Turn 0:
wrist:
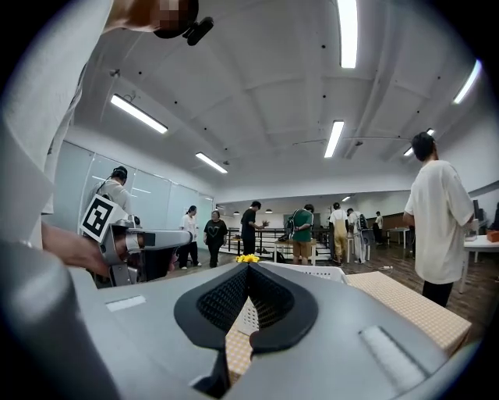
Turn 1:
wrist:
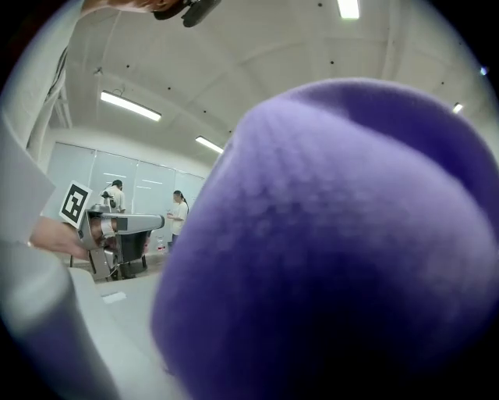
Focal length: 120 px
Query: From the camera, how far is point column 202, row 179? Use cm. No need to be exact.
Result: 377 cm.
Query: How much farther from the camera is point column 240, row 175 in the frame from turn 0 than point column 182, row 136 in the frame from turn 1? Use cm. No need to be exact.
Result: 156 cm.
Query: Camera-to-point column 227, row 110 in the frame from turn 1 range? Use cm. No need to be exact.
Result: 245 cm.
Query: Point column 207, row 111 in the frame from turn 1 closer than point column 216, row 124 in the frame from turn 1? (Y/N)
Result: Y.
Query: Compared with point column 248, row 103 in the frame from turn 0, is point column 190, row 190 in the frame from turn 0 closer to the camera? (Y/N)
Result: N.
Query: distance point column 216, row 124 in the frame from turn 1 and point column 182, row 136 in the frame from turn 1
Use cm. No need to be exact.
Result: 124 cm.
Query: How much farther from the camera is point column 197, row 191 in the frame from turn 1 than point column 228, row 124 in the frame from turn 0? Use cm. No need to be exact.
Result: 92 cm.
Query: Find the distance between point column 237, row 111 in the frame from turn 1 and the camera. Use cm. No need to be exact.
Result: 249 cm.
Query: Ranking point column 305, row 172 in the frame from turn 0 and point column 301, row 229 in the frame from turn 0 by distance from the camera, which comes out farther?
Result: Point column 305, row 172 in the frame from turn 0.
